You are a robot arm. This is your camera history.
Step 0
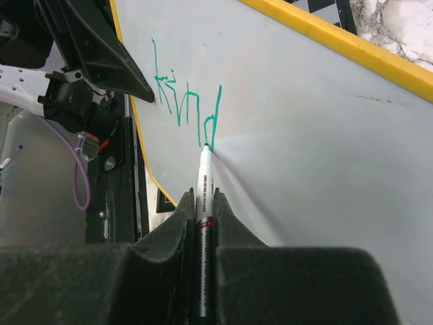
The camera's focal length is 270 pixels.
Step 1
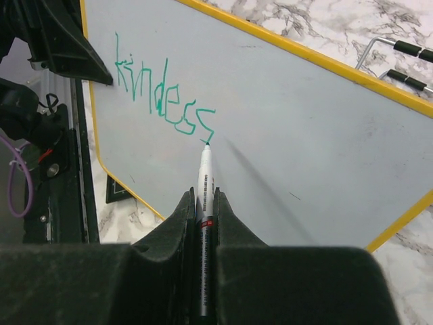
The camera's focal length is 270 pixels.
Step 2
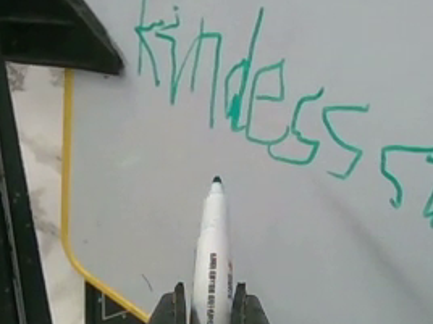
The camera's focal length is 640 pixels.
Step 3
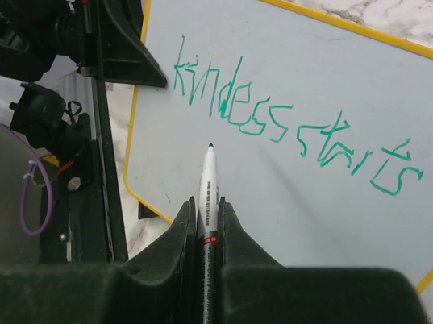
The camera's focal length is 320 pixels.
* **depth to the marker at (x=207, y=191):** 15.3 cm
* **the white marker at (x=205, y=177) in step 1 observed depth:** 16.1 cm
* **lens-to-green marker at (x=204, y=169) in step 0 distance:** 16.4 cm
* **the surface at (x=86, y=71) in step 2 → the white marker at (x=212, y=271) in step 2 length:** 25.6 cm
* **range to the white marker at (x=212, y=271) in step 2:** 15.0 cm
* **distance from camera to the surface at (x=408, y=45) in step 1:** 29.1 cm
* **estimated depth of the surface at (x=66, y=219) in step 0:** 55.7 cm
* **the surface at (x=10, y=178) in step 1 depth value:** 57.5 cm
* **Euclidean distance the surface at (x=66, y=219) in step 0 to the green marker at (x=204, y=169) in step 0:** 51.5 cm
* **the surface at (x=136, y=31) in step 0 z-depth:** 19.5 cm
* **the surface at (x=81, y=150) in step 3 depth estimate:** 62.4 cm
